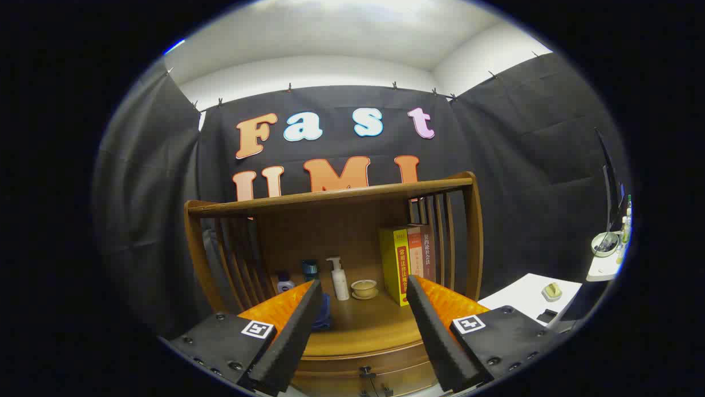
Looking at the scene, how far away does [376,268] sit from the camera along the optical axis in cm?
63.6

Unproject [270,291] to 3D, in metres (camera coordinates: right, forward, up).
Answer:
(-0.295, 0.538, -0.368)

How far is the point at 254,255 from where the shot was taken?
1.697 feet

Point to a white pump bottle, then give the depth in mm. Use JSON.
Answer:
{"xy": [338, 277], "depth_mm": 575}

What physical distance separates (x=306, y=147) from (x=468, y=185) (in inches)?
38.50

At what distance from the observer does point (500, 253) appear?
0.993 m

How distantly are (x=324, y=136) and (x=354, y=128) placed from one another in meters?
0.217

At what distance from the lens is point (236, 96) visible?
1.204 meters

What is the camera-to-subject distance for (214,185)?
3.103 ft

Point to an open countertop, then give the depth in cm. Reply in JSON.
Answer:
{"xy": [363, 328], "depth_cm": 38.0}

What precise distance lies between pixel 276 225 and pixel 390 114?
3.957 feet

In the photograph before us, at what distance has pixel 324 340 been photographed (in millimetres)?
330

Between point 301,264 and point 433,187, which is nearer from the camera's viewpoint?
point 433,187

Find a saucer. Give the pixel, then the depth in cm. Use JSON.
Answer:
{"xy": [357, 297], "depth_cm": 54.6}

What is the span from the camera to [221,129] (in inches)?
40.97

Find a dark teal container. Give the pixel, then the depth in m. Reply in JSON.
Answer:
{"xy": [310, 269], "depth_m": 0.560}

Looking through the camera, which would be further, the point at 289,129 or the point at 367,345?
the point at 289,129

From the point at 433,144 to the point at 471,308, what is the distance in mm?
1421

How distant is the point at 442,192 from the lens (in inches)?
17.54

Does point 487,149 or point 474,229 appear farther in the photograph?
point 487,149

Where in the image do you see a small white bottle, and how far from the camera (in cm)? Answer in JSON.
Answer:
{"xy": [284, 282], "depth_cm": 55.2}

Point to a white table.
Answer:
(522, 297)

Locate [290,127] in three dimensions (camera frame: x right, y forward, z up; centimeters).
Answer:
(-41.7, 112.2, 54.5)
